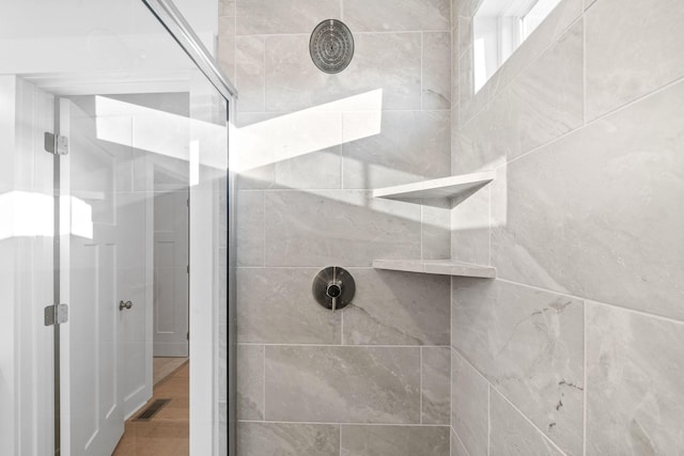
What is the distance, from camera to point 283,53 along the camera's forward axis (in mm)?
1447

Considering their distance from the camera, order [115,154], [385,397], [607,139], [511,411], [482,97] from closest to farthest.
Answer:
[607,139] < [115,154] < [511,411] < [482,97] < [385,397]

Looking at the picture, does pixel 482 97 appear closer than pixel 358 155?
Yes

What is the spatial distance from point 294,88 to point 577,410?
50.4 inches

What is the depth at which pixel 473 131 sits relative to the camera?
1.20 meters

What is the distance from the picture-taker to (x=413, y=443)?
55.9 inches

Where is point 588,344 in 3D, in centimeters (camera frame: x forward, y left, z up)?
(66, -42, -20)

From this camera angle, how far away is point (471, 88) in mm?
1243

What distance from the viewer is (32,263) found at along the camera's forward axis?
1.67 feet

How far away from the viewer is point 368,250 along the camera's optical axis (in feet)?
4.71

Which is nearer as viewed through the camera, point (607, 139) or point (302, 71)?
point (607, 139)

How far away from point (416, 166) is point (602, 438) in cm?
101

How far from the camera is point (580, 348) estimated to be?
677 mm

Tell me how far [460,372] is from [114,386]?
1.04 meters

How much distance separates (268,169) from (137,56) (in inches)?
27.3

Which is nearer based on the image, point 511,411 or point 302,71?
point 511,411

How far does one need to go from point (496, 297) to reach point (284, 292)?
75cm

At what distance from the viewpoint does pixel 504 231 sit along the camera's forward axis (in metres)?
0.98

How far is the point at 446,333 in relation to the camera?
1.42 metres

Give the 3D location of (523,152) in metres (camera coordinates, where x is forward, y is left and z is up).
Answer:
(0.88, -0.41, 0.17)

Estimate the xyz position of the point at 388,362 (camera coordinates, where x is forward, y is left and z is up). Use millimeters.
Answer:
(1424, -171, -494)

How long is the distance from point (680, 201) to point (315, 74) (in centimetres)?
122

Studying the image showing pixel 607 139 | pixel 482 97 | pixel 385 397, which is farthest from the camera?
pixel 385 397
